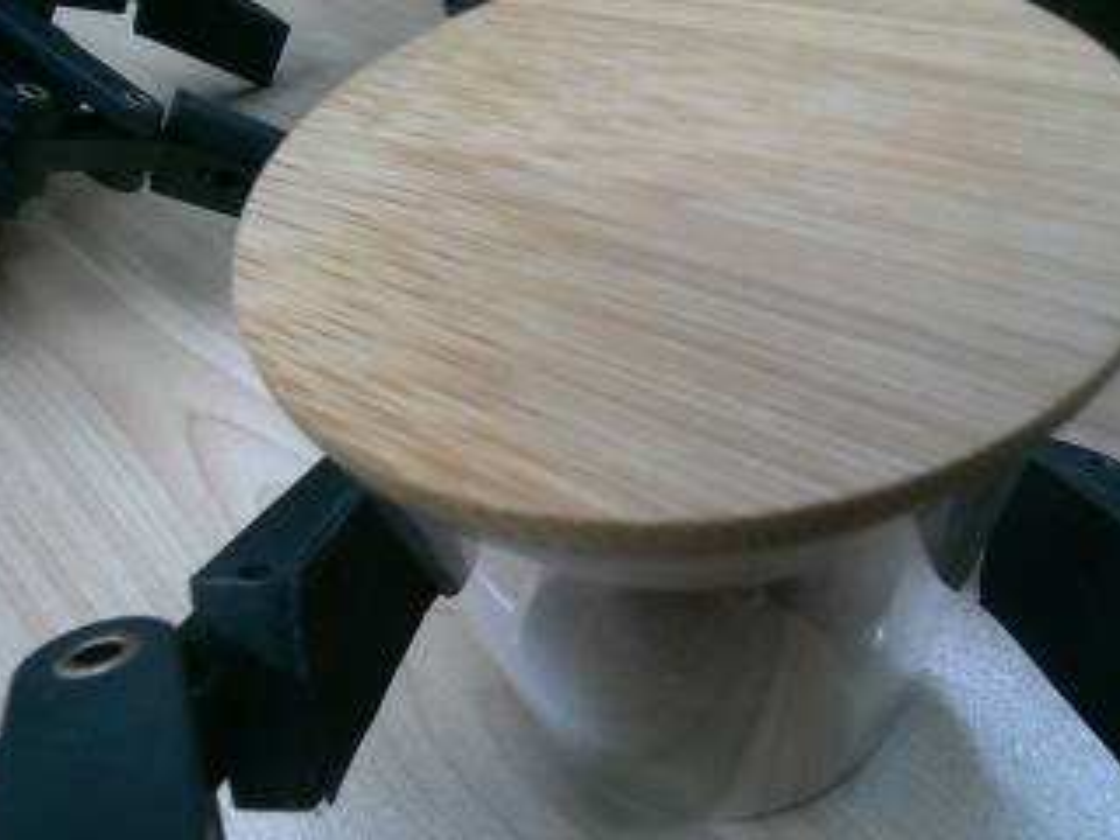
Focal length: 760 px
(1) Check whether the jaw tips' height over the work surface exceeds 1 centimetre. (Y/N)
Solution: Y
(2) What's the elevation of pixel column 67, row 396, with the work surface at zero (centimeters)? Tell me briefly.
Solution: Its height is 0.0 centimetres.
